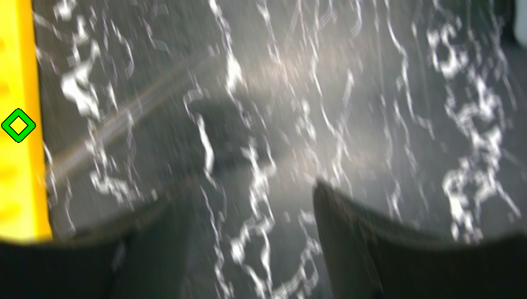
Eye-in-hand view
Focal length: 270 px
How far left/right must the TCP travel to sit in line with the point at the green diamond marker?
Probably 18.4 centimetres left.

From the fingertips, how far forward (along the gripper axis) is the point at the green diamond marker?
About 6.6 centimetres.

